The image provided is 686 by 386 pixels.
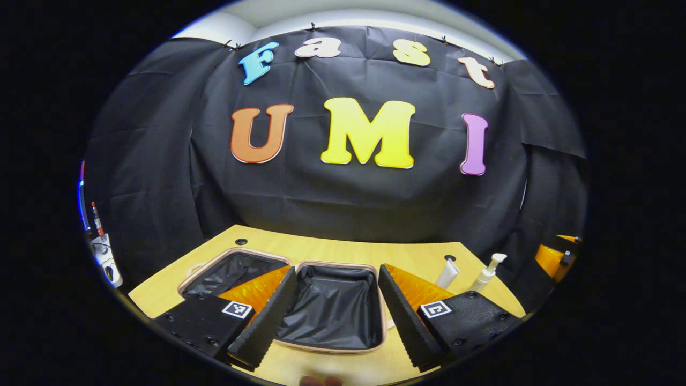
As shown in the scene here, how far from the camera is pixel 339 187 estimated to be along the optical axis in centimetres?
60.8

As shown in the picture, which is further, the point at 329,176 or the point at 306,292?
the point at 329,176

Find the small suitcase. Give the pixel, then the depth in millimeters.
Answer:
(327, 308), 293 millimeters

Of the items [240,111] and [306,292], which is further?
[240,111]

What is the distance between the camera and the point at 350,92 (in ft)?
1.730

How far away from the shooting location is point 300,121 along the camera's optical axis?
0.565 metres

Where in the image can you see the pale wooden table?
[343, 252]

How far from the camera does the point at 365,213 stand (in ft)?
2.049

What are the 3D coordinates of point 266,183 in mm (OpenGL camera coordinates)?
(-299, 54, -626)

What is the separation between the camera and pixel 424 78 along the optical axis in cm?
48.3

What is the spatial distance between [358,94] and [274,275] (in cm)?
65.8

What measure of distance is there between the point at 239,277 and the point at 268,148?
51.9 cm

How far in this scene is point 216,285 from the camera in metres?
0.254

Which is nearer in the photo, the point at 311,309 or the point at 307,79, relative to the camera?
the point at 311,309

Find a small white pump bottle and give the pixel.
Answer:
(486, 273)

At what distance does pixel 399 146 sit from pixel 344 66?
44.1 cm

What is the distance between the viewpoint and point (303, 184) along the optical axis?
2.024ft

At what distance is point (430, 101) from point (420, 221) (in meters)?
0.552

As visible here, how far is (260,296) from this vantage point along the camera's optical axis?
0.083 m

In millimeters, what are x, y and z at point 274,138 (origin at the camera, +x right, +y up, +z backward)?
(-261, 246, -584)

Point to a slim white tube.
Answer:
[447,272]
